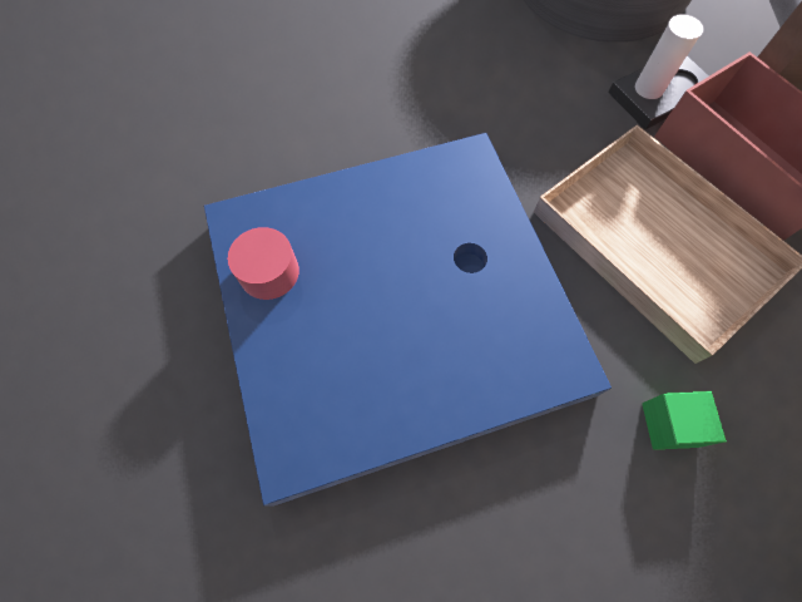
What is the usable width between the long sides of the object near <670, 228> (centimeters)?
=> 10.0
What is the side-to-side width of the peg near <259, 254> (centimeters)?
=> 3.8
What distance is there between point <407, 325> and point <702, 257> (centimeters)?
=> 21.8
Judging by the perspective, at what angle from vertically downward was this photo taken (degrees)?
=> 23
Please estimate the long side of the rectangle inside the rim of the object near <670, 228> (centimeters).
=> 14.5
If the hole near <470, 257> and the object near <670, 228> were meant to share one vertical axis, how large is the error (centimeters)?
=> 14.2
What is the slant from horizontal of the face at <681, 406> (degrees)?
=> 0
